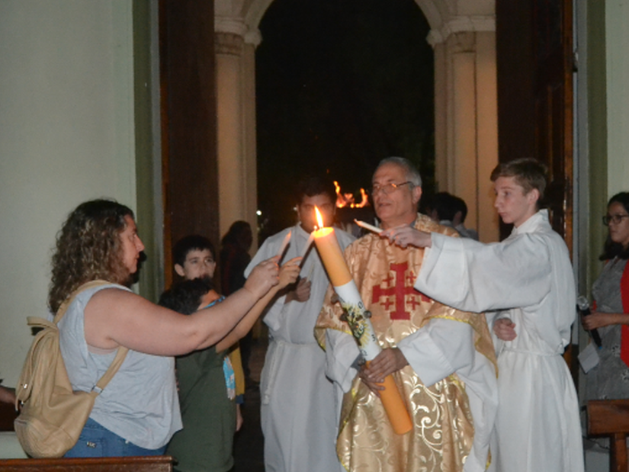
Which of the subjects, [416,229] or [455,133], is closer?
[416,229]

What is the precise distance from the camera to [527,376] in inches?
137

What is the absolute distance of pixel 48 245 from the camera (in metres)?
4.65

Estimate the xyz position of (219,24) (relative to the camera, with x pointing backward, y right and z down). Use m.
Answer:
(-12.05, -1.32, -2.96)

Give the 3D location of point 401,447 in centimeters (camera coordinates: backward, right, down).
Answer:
(-354, 37, 91)

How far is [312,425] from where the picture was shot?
4.84 m

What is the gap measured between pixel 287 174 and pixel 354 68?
3385mm

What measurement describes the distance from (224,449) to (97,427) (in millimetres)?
501

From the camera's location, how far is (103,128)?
15.6 ft

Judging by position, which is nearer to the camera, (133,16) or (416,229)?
(416,229)

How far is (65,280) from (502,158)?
4.69 meters

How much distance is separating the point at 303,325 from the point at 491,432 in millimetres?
1572

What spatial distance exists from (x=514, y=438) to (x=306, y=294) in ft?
5.34

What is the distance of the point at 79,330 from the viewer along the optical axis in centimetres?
262

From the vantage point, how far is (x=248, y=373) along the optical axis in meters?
9.69

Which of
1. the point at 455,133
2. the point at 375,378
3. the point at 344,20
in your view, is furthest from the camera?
the point at 344,20

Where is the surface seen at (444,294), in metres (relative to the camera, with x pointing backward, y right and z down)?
(-3.25, 0.51, 0.23)

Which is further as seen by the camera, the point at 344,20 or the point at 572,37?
the point at 344,20

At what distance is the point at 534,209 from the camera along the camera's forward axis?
358cm

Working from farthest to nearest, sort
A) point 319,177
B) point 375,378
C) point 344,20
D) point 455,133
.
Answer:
point 344,20 > point 455,133 > point 319,177 > point 375,378

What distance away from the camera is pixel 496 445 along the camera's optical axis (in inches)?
141

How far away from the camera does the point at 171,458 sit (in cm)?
272

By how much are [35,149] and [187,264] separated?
148cm
